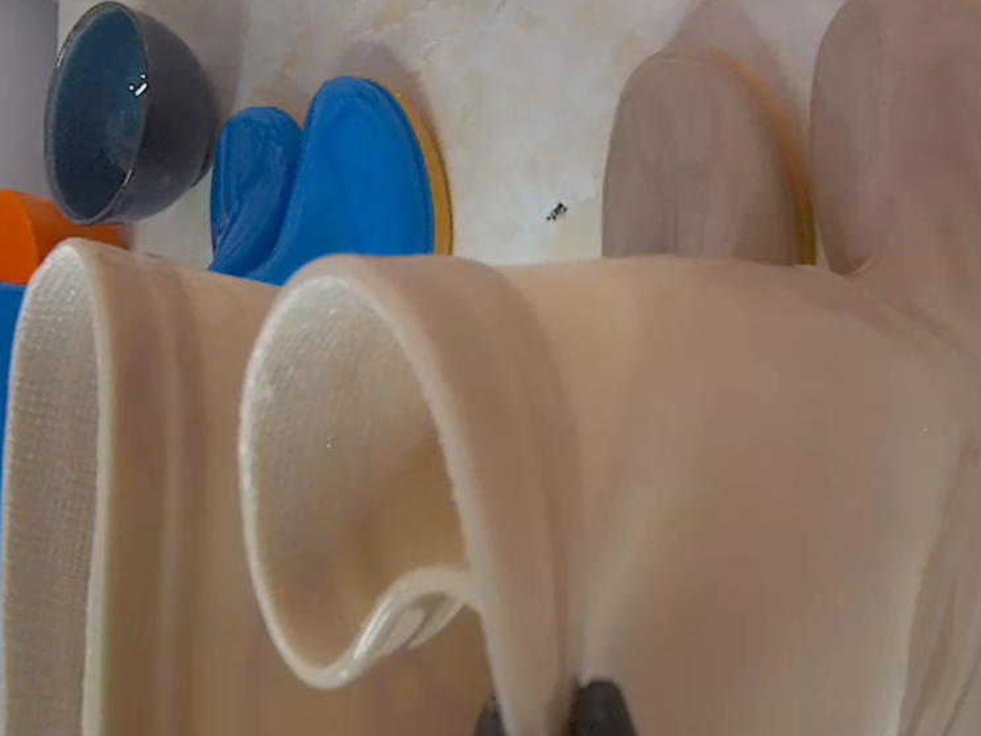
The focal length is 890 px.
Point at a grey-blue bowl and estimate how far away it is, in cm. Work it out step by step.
Position in the image: (156, 125)
Edge pixels: (131, 8), (131, 219)
Apparent span = 219 - 8 = 211 px
Real span ~ 13.5 cm
Depth = focal length * real span / apparent span = 890 * 13.5 / 211 = 56.9 cm
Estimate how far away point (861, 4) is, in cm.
33.3
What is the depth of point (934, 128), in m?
0.312
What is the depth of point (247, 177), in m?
0.518
